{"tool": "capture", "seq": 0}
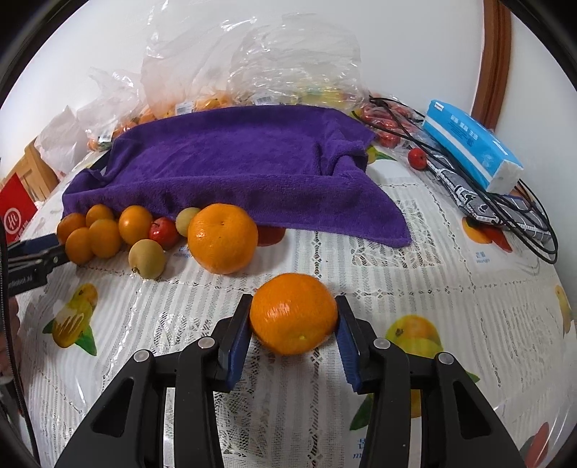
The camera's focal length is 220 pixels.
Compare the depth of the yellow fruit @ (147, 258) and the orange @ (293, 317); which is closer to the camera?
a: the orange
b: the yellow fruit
a

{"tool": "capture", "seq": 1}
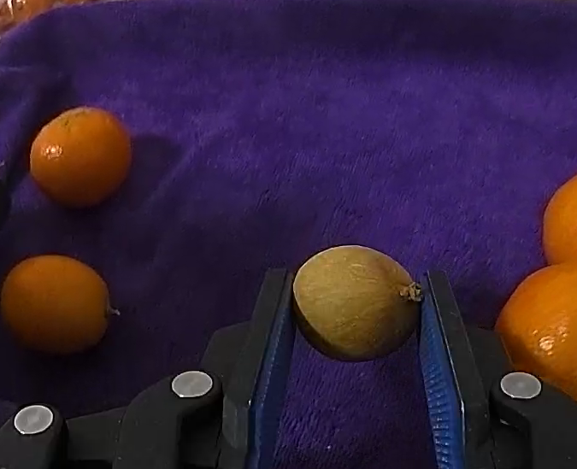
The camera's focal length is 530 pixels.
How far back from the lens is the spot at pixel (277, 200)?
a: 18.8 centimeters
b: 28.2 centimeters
a

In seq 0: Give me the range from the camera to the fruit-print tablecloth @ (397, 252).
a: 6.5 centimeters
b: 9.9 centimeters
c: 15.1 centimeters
c

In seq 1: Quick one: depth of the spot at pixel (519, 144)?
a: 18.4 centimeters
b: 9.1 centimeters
a

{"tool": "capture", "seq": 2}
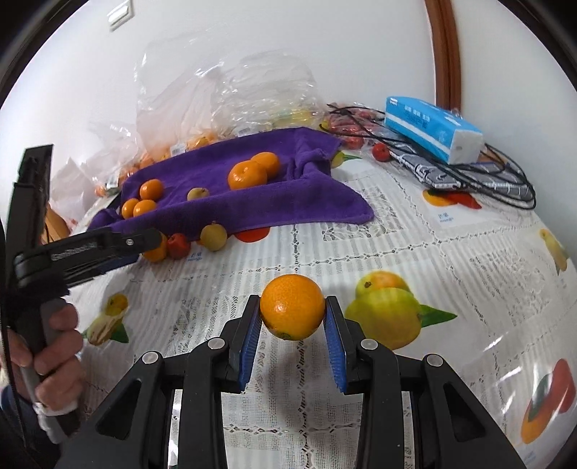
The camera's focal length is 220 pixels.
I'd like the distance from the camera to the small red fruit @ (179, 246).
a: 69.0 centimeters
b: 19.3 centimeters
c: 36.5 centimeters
b

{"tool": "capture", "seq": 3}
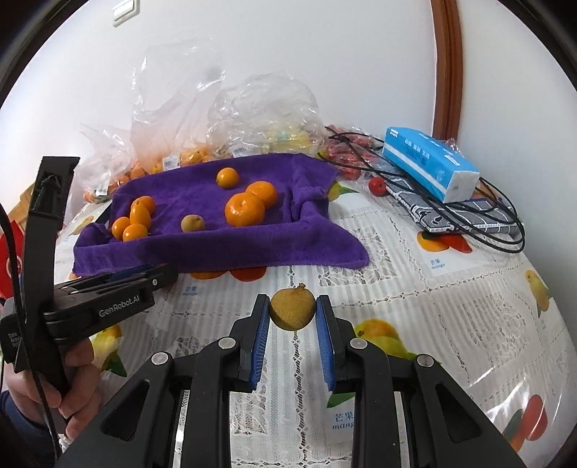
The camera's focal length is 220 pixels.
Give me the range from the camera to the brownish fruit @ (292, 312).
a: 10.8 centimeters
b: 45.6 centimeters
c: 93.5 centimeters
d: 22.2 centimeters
a

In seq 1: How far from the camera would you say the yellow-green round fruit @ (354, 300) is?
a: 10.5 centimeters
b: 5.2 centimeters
a

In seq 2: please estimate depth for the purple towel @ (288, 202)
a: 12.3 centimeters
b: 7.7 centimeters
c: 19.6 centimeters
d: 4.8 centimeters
c

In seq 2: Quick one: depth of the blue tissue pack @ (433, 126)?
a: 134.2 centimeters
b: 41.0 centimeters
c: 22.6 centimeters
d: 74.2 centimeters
c

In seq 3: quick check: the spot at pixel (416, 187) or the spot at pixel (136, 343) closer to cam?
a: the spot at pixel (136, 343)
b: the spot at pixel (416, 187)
a

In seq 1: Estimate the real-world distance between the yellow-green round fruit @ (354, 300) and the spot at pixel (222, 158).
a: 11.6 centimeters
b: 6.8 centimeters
a

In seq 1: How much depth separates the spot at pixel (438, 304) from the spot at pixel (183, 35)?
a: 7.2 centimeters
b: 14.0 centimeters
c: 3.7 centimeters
b

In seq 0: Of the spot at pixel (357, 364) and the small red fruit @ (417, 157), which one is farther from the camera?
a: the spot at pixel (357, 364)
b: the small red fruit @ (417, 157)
b

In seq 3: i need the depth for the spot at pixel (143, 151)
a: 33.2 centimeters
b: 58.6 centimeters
a

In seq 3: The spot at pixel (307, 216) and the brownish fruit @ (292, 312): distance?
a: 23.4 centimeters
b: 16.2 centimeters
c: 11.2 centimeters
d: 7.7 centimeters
c

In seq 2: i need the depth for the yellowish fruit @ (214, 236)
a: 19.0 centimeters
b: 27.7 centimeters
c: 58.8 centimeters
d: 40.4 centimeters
a

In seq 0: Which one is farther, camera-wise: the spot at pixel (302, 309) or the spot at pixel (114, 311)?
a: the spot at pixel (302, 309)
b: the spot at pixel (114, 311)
b

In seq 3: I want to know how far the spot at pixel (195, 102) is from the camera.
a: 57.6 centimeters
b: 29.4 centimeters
b

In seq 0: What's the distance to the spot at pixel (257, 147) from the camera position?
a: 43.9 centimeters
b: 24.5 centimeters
b

